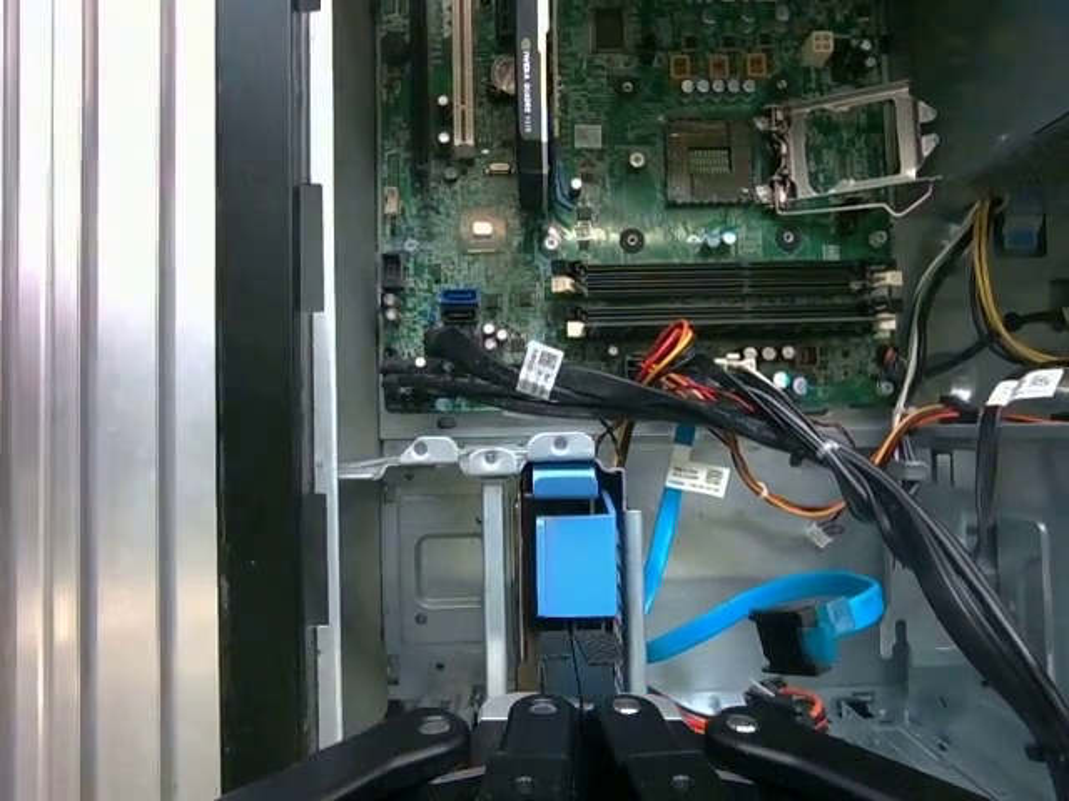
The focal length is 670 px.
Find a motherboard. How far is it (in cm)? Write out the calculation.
Position in the image: (598, 176)
Edge pixels: (381, 203), (882, 203)
Apparent size = 882 − 381 = 501 px
Physical size ≈ 23.3 cm
Depth = focal length × physical size / apparent size = 670 × 23.3 / 501 = 31.2 cm
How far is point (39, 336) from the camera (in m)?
0.332
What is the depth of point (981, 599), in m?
0.216
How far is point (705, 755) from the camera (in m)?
0.097
